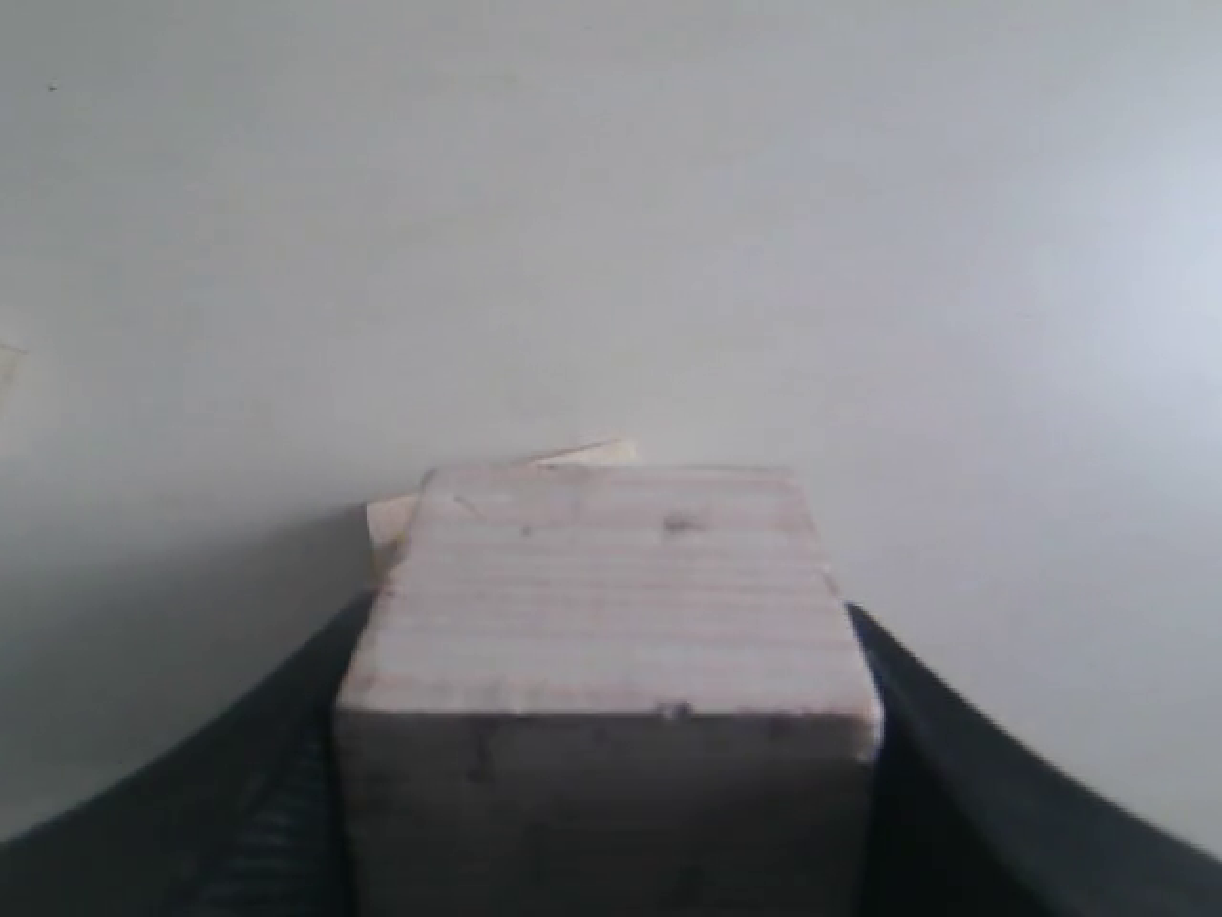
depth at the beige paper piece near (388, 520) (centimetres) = 26
